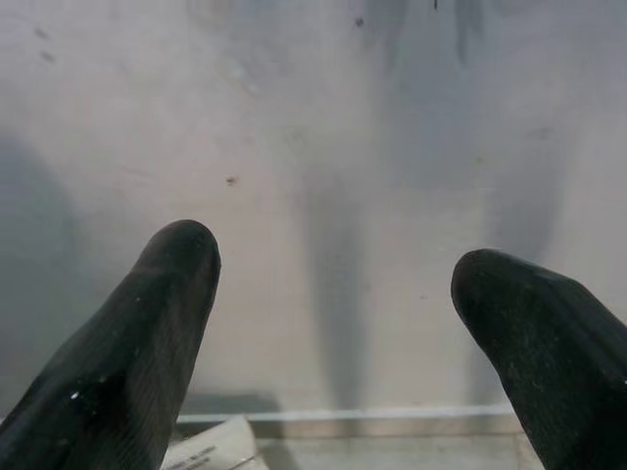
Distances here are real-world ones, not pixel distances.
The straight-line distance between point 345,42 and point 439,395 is 691 millimeters.
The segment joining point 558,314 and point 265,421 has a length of 910 millimeters.
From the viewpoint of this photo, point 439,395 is 812 millimeters away.
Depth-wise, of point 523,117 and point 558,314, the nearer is point 558,314.
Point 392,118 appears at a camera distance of 495 millimeters.
